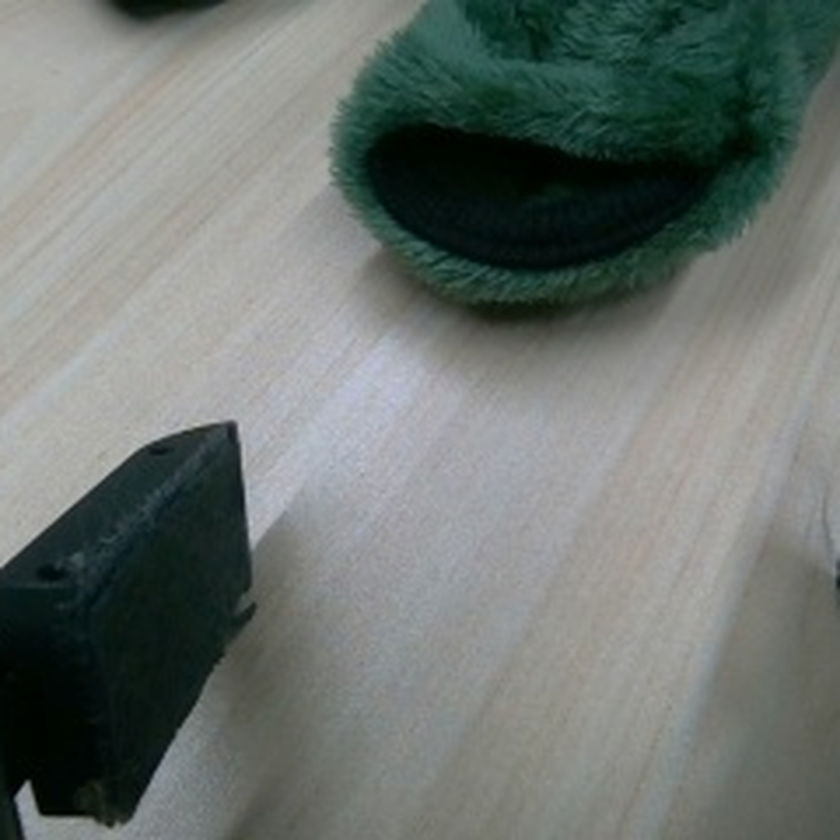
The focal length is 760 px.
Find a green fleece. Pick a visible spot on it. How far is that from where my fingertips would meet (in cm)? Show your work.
Where the fingertips would meet: at (544, 470), depth ≈ 11.4 cm
Green fleece: at (635, 96), depth ≈ 10.1 cm
Ahead = object depth - fingertip depth = 10.1 - 11.4 = -1.3 cm
Right of the fingertips ≈ 1.1 cm
Down from the fingertips ≈ -5.1 cm
Distance = √(ahead² + right² + down²) = √((-1.3)² + 1.1² + (-5.1)²) = 5.4 cm
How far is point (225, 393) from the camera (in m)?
0.117
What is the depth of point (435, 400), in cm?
11.6
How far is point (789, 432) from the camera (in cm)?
11.4
